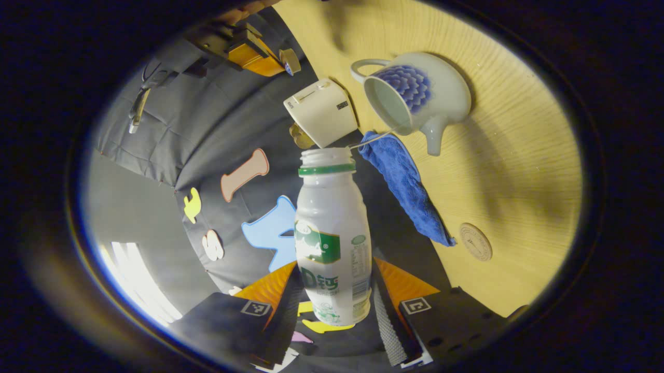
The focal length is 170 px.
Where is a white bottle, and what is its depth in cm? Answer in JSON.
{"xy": [333, 241], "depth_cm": 9.4}
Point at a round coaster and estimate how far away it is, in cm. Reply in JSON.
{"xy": [471, 233], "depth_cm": 22.0}
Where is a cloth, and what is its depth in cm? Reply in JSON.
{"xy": [384, 152], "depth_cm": 41.7}
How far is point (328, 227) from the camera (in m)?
0.094
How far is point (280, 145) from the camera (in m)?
0.674
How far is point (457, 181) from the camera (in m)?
0.207
